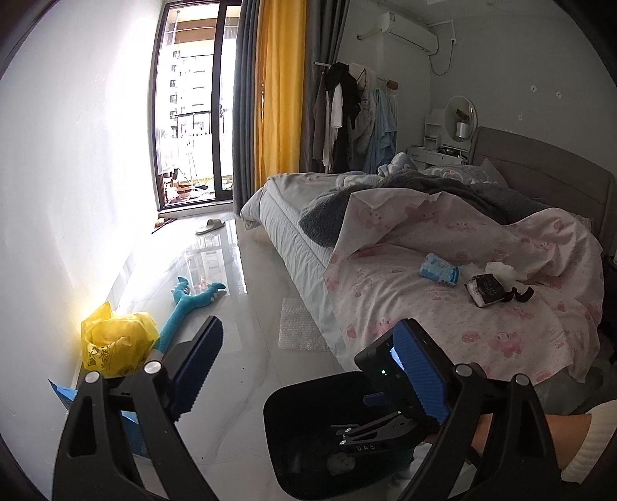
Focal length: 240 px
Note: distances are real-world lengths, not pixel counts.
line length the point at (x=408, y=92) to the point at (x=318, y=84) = 124 centimeters
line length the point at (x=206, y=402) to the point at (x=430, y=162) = 271 centimeters
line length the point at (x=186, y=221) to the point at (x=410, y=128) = 259 centimeters
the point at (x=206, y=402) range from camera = 57 centimeters
